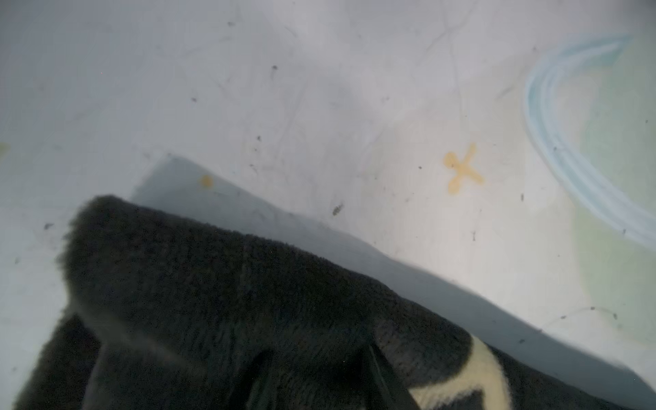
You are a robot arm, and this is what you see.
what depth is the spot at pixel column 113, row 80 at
approx. 7.8 cm
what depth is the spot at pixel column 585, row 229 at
approx. 12.8 cm
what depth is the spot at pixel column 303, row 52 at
approx. 9.0 cm
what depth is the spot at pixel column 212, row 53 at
approx. 8.3 cm
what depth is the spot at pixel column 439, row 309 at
approx. 11.3 cm
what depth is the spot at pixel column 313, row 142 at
approx. 9.4 cm
